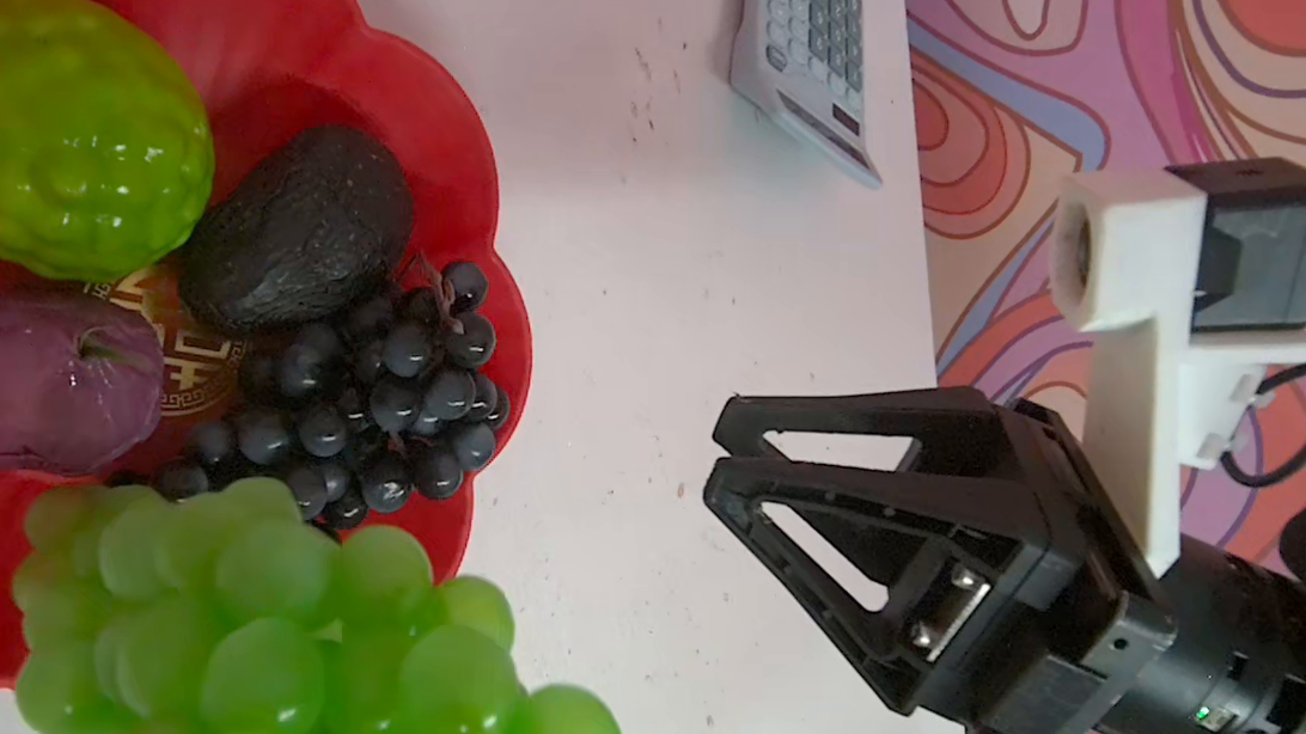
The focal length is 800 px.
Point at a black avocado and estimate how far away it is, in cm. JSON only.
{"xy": [298, 248], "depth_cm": 27.0}
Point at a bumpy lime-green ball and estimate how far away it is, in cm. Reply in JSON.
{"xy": [59, 112], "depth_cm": 21.2}
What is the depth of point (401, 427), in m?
0.279
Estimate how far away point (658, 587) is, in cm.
45.5
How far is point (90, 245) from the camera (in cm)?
22.9
